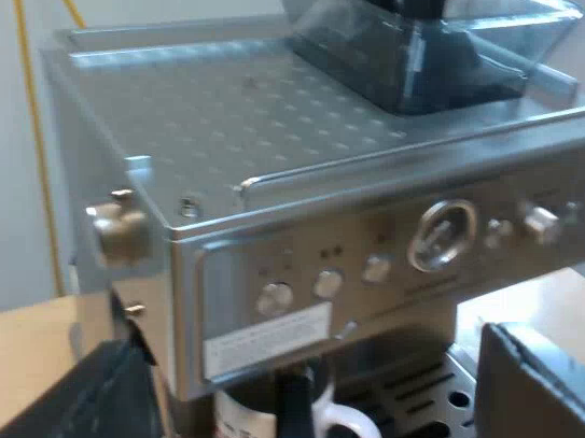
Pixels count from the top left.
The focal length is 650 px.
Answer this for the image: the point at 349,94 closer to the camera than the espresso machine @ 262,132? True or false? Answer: false
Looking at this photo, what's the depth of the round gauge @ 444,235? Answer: 35.5cm
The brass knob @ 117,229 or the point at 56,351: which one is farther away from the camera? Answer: the point at 56,351
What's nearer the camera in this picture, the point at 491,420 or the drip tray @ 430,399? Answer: the point at 491,420
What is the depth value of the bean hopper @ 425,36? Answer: 35.2cm
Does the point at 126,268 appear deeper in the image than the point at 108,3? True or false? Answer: false
